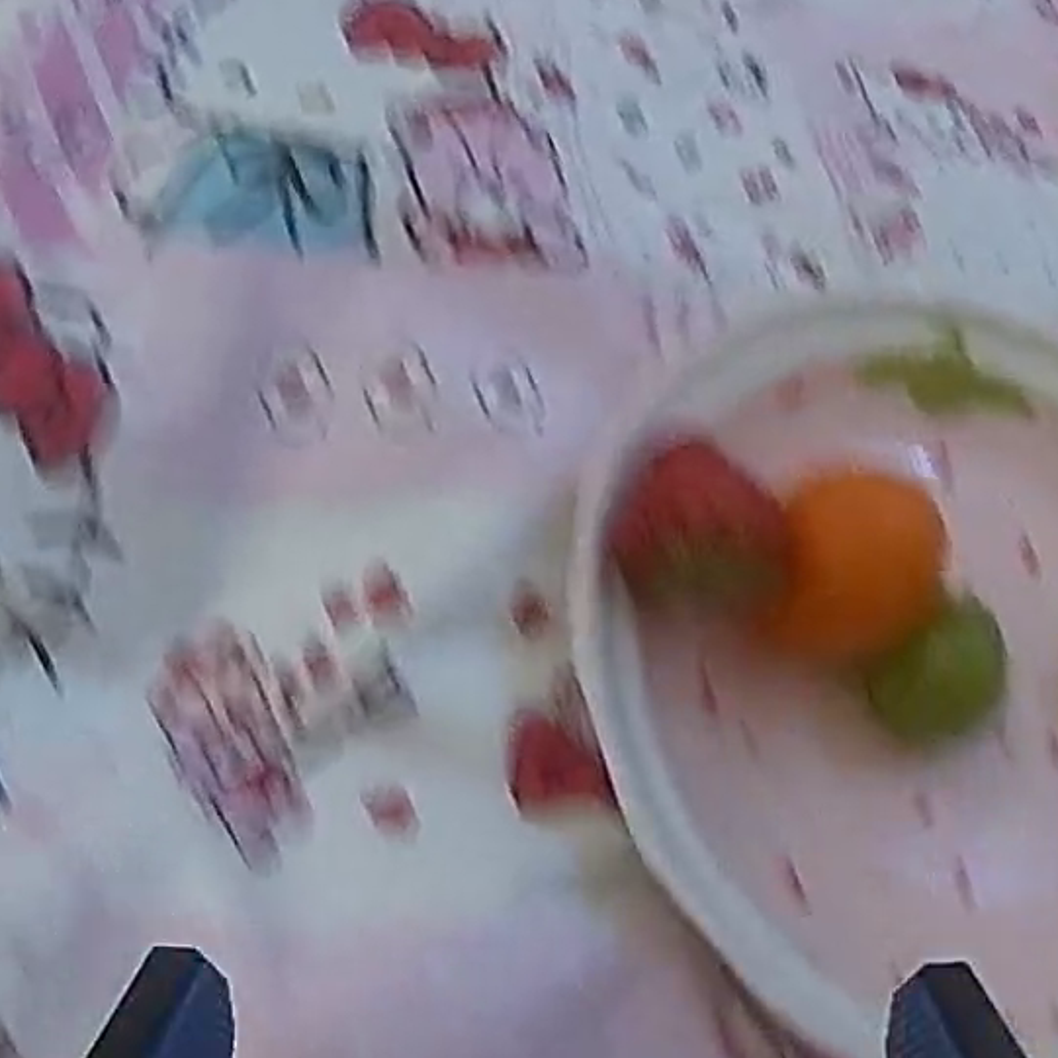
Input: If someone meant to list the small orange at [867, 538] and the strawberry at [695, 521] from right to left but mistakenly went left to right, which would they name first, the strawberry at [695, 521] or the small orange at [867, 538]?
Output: the strawberry
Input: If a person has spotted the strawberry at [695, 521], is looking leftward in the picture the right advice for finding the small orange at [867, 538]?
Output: no
